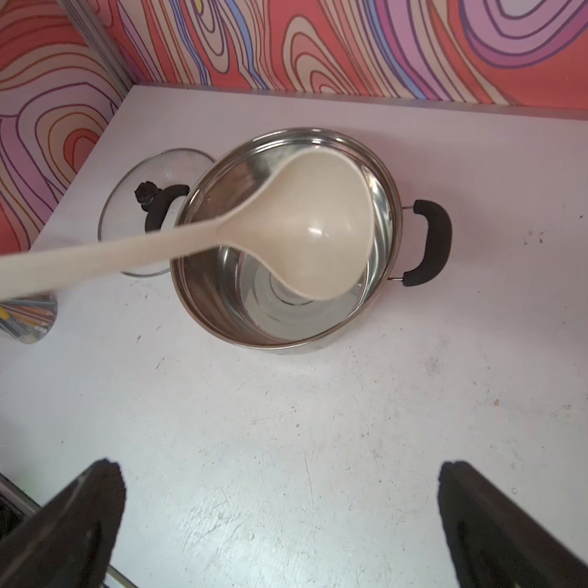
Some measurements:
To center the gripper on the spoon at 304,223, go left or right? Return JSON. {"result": "right"}
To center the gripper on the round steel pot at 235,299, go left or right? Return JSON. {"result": "left"}
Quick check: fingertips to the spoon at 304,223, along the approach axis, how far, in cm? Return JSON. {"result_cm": 16}
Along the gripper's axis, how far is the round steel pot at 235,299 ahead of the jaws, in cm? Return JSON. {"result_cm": 35}
